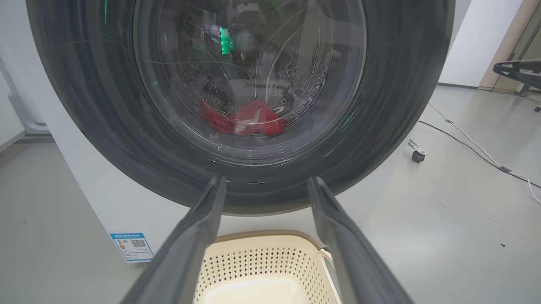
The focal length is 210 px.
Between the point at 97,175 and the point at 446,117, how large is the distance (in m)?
2.075

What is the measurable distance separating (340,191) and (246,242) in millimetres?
210

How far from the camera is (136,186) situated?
0.332 m

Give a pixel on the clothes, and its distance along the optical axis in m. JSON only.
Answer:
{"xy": [247, 123], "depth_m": 0.401}

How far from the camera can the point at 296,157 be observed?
0.326m

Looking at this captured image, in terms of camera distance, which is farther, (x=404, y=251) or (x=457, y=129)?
(x=457, y=129)

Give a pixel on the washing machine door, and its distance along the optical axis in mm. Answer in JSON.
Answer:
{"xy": [381, 127], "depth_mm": 286}

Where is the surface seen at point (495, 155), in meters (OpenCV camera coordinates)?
(1.290, 0.023, 1.106)

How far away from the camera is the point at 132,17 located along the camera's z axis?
22.4 cm

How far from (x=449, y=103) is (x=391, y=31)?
2.325 m

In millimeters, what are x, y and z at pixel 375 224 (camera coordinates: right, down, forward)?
(327, 227, 628)

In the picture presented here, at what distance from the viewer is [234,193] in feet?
1.059

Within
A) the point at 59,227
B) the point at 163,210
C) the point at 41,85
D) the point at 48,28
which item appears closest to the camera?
the point at 48,28

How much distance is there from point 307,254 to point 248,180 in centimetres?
21.2

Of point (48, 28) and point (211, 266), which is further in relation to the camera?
point (211, 266)

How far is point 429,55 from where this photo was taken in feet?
0.767

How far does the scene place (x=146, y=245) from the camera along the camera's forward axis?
0.417 m

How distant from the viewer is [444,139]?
1.208 meters

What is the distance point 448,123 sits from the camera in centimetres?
145.2
